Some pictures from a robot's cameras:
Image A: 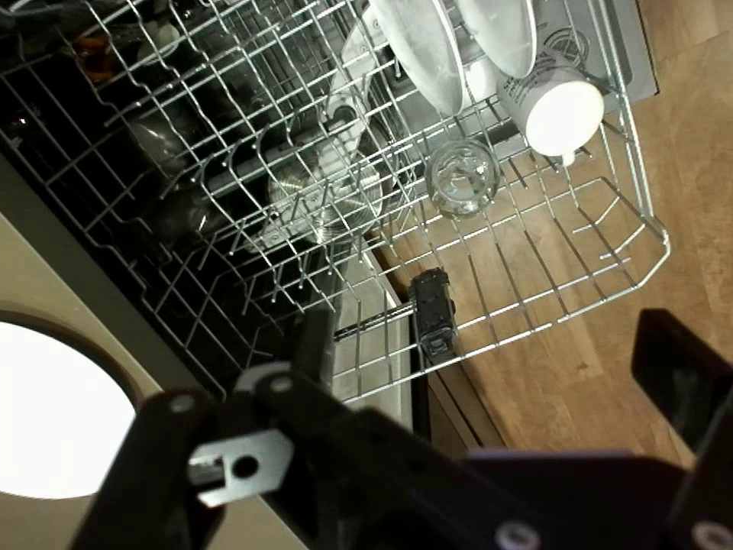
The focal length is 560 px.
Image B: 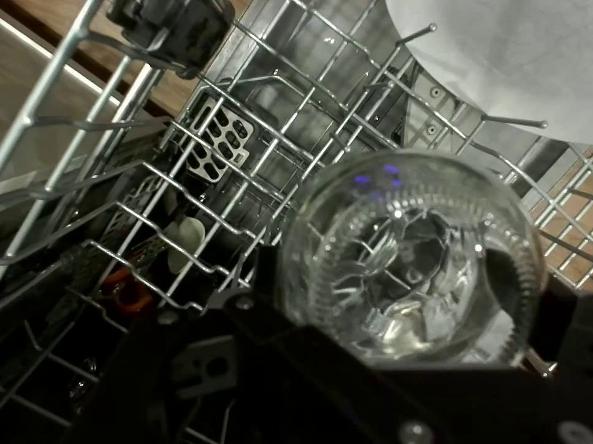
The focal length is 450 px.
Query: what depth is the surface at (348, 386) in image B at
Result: 82 mm
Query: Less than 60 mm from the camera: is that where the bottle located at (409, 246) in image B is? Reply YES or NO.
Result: NO
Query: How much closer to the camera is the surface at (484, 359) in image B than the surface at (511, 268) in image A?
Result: 1310 mm
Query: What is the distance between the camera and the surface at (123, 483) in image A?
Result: 89 mm
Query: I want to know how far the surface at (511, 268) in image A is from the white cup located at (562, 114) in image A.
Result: 923 mm
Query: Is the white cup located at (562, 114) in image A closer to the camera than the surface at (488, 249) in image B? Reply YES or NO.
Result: NO
